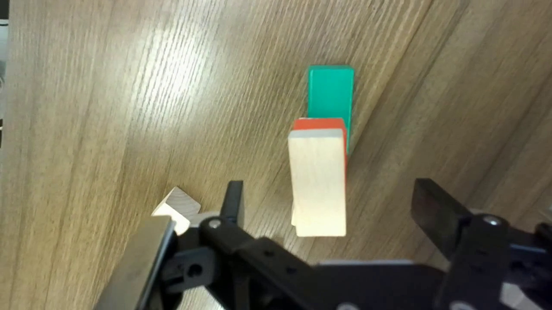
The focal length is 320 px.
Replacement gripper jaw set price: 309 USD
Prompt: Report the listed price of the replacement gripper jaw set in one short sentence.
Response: The replacement gripper jaw set costs 309 USD.

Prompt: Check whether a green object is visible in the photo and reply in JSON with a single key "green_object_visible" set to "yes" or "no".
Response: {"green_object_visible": "yes"}

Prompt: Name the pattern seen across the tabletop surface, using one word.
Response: Woodgrain

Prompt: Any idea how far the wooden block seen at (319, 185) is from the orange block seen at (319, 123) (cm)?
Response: 4

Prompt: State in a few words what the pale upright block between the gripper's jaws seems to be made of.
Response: Light, unfinished wood

